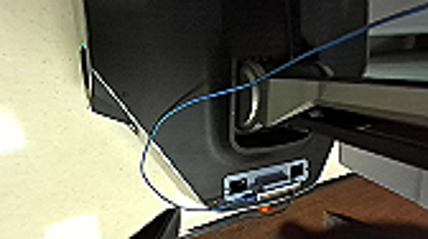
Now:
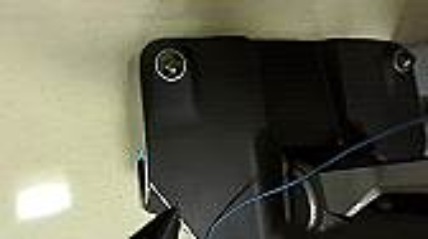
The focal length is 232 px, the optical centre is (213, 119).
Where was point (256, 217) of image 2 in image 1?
[204, 113]
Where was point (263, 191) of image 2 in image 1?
[213, 91]
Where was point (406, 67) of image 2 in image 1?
out of view
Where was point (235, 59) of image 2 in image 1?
out of view
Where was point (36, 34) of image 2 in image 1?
out of view
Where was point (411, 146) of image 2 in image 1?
[352, 65]
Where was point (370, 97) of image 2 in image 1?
[325, 13]
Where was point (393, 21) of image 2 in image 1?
out of view
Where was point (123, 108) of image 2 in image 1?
[65, 9]
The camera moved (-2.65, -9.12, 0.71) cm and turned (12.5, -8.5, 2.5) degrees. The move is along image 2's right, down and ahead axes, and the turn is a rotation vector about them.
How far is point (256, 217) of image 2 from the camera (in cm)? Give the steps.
In image 1: (204, 113)
Lens distortion: small
With the camera's turn undone = (204, 113) rotated by (-12.5, 8.5, -2.5) degrees = (240, 164)
Disparity in y = 164 - 217 = -53 px
Pixels from centre = 164 - 119 = 45 px
Depth = (focal length × move down - pixels from centre × move ahead) / disparity = (232 × (-9.12) - 45 × 0.71) / (-53) = (-2115.84 - 31.95) / (-53) = -2147.79 / (-53) = 40.5 cm
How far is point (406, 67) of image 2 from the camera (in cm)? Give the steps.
In image 1: out of view, so can't triangulate
Depth by eye ≈ 54.8 cm
